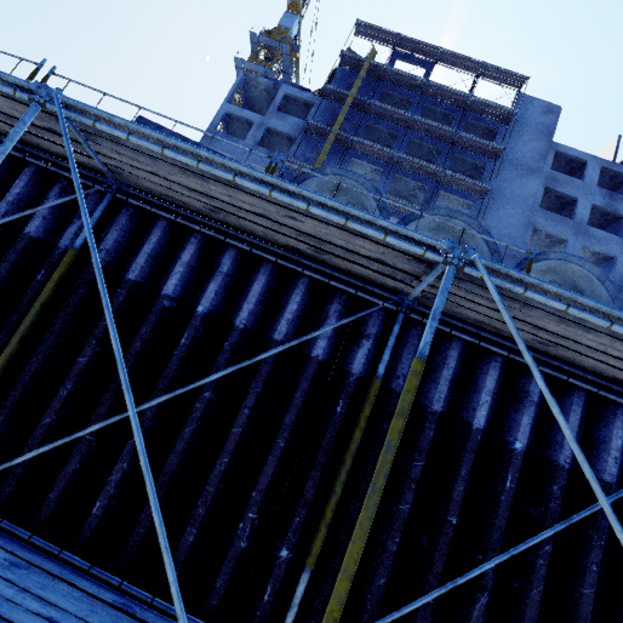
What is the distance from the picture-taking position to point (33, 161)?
16.3ft

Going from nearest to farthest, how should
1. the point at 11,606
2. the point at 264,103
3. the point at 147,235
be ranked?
the point at 11,606
the point at 147,235
the point at 264,103

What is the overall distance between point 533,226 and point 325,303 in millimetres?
33716

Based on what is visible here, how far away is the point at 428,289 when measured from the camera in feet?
13.8

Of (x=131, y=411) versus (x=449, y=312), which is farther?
(x=449, y=312)

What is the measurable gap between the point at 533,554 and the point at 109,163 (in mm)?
6403

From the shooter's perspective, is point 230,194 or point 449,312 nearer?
point 230,194

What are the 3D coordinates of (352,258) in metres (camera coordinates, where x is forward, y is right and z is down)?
(4.31, 0.44, -0.59)

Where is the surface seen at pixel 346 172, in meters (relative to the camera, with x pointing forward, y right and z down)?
(5.92, 0.52, -2.13)

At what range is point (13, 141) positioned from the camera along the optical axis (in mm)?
3345

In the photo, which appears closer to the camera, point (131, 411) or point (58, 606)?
point (131, 411)

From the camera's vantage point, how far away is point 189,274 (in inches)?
192

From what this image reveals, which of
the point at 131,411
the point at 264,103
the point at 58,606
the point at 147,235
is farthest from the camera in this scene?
the point at 264,103

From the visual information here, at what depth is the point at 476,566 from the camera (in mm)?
4179

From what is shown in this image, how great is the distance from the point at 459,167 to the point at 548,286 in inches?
1456

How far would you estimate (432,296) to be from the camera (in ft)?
14.3

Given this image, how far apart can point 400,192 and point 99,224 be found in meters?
34.1

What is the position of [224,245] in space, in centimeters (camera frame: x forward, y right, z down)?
(502, -114, -87)

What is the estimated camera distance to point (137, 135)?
11.9 ft

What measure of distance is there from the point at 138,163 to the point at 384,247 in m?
2.82

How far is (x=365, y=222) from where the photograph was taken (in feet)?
11.4

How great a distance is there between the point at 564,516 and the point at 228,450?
3799mm

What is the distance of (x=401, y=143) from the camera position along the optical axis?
104ft
